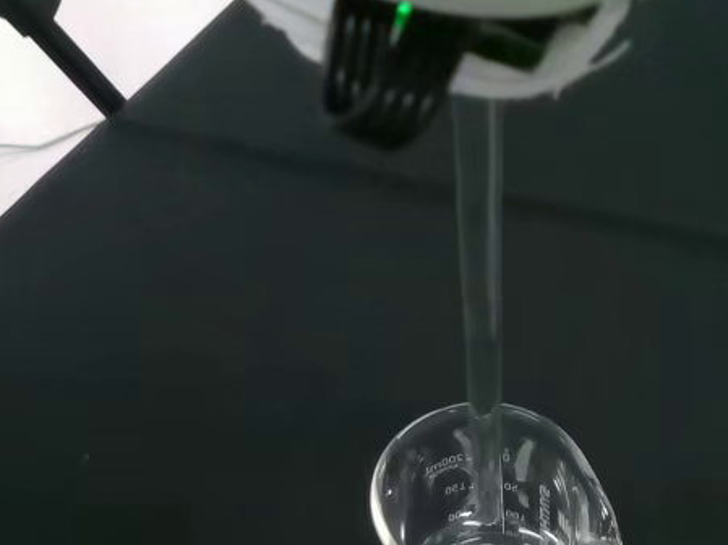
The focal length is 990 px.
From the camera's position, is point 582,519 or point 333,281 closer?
point 582,519

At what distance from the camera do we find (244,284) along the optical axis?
51.7 centimetres

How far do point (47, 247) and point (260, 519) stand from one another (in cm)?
23.2

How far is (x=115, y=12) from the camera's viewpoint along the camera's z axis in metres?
2.287

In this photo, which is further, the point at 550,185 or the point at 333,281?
the point at 550,185

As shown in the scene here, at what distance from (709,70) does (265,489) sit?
38.2 centimetres

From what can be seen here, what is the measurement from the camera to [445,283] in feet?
1.643

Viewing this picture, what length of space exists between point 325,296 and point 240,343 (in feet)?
0.163

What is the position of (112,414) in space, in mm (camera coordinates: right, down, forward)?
(-117, 66, 461)

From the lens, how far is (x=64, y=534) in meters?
0.416

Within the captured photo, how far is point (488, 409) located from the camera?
32.1 centimetres

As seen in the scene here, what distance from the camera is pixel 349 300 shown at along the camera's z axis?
0.499m

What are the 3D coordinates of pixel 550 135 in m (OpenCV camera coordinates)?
(0.109, -0.080, 0.582)

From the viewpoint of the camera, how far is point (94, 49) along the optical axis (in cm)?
216.7

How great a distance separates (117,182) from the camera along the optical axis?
59.5cm

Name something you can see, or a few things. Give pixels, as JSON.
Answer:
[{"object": "thin glass rod", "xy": [482, 273]}]

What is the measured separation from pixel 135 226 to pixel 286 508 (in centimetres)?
21.8

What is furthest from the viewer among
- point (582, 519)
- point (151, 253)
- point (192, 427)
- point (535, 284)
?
point (151, 253)
